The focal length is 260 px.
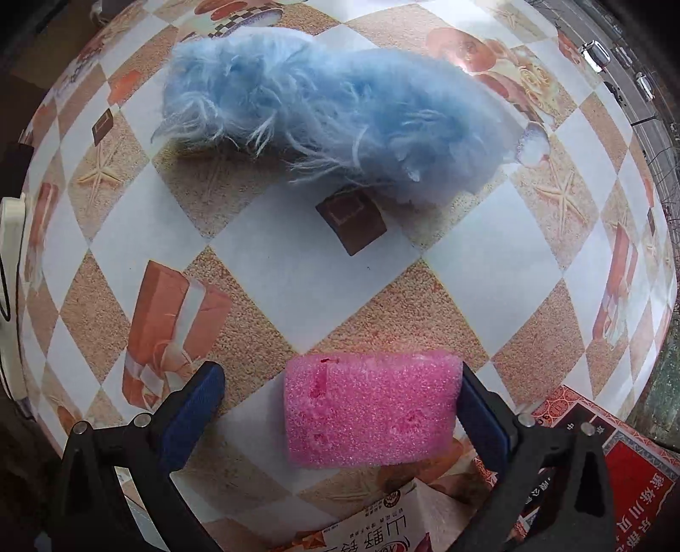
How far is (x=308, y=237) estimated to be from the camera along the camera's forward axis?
104 millimetres

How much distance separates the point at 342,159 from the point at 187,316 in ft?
0.311

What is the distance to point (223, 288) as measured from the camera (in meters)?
0.107

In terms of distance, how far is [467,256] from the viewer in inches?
4.13

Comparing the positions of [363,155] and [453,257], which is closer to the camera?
[363,155]

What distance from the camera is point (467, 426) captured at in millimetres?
85

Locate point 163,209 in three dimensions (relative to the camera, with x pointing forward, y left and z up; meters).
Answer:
(0.103, 0.082, 0.039)

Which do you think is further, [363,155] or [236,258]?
[236,258]

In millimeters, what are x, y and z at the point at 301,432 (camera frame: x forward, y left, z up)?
(93, 13, -57)

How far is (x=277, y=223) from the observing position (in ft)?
0.341

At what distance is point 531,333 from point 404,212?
0.309 ft

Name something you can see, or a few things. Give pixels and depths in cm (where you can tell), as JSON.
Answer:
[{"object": "pink sponge", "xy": [369, 407], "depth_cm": 9.2}, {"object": "tissue pack", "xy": [382, 527]}]

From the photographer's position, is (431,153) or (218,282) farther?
(218,282)

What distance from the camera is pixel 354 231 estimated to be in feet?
0.341

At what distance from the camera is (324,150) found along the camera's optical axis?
7.0 cm

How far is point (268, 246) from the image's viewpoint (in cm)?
10.5

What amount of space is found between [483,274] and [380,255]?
0.164 ft

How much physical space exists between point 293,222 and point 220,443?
0.396ft
